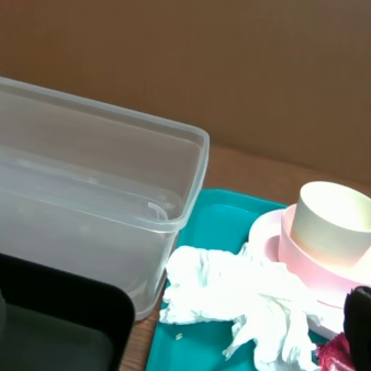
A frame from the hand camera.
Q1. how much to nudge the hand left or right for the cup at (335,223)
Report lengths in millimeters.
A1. The lateral offset of the cup at (335,223) from the gripper fingertips is 130 mm right.

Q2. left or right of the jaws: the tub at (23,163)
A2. From the hand's current position, the tub at (23,163) is to the left.

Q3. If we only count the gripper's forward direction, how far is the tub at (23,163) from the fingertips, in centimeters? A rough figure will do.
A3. Counting only the direction the gripper points, the tub at (23,163) is ahead of the jaw tips by 34 cm.

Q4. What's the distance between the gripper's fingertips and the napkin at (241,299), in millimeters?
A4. Right now, the napkin at (241,299) is 191 mm from the gripper tips.

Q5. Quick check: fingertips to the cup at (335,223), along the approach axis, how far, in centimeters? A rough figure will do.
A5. Depth-wise, along the approach, the cup at (335,223) lies in front of the fingers by 17 cm.

